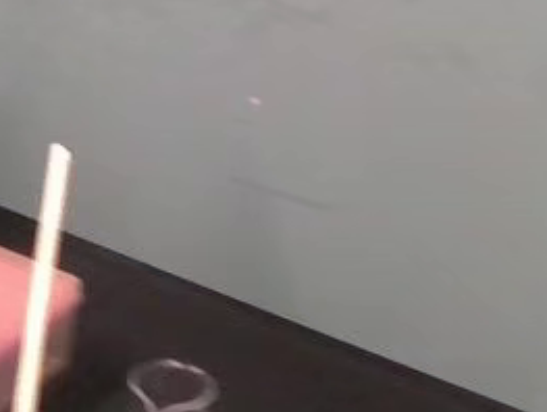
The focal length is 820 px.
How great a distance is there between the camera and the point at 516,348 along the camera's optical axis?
2.621 feet

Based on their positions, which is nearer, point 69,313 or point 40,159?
point 69,313

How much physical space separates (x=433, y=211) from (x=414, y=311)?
0.11 meters

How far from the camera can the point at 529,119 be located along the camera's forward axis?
73.5 cm

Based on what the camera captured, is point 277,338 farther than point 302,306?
No

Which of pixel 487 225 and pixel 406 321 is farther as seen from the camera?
pixel 406 321

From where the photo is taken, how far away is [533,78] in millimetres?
724

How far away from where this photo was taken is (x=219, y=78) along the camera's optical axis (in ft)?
2.77

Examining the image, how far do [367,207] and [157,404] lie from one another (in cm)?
45.4

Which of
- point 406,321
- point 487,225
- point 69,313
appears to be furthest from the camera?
point 406,321

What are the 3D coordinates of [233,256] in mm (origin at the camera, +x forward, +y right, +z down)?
(898, -43, 56)

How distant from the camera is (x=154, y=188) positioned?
912 millimetres

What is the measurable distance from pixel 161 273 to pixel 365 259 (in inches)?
11.95

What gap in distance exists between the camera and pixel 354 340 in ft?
2.85

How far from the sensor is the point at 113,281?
56.2 centimetres

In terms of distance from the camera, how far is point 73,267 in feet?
1.88

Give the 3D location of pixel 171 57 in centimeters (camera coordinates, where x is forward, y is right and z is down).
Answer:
(85.6, -10.7, -15.5)

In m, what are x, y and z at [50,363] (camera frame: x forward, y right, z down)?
(0.449, -0.122, 0.087)

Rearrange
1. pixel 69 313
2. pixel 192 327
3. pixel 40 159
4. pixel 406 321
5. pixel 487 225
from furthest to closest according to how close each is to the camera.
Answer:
pixel 40 159, pixel 406 321, pixel 487 225, pixel 192 327, pixel 69 313

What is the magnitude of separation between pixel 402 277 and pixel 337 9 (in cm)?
27.2

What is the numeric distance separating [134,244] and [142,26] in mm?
251

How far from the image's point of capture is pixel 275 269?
880mm

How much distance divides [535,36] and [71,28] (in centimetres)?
48.6
